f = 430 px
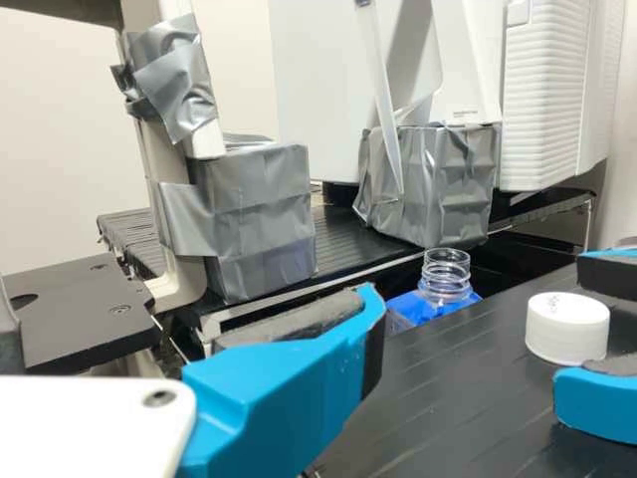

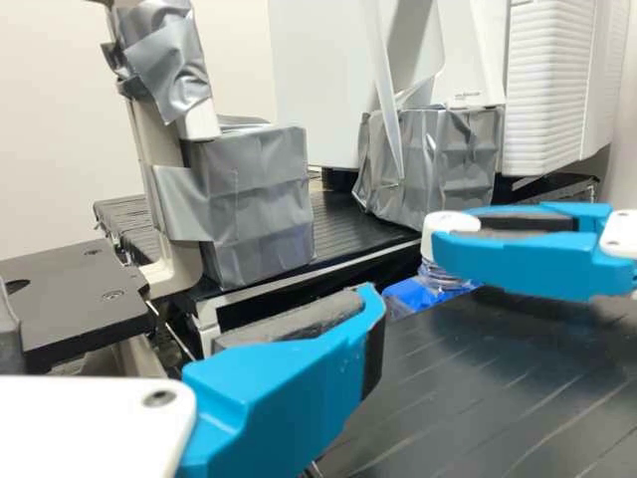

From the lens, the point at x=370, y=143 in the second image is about 46.2 cm away.
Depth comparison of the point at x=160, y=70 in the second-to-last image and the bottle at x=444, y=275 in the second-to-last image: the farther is the bottle at x=444, y=275 in the second-to-last image.
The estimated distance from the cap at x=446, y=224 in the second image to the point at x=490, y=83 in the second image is 20.1 cm.
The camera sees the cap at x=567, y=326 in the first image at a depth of 22.8 cm.
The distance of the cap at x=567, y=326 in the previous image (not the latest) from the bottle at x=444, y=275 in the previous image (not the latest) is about 11.0 cm.
